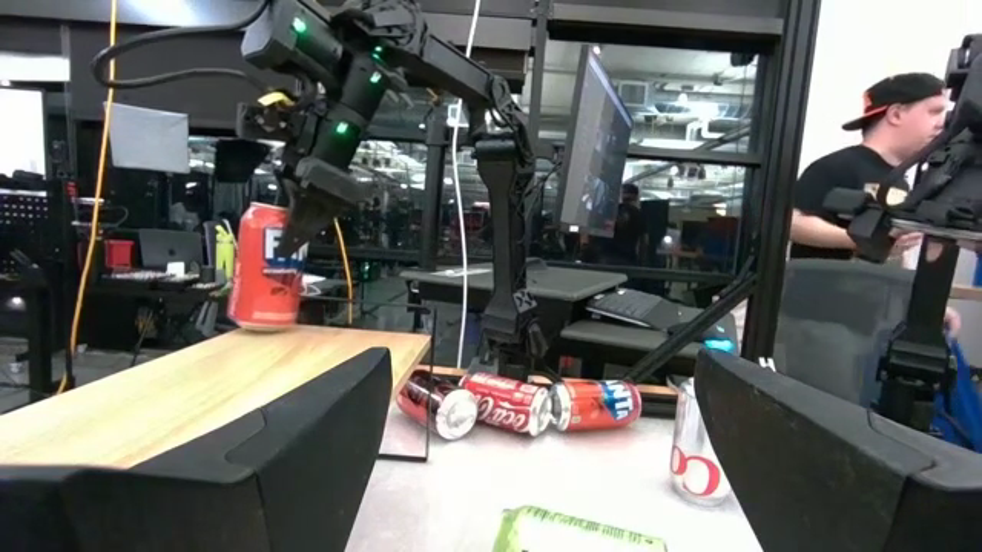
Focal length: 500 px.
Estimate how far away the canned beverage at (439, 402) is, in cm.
61.0
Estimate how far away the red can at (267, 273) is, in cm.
49.2
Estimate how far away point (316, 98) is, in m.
0.475
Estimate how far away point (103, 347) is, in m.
3.327
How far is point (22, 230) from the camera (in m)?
2.007
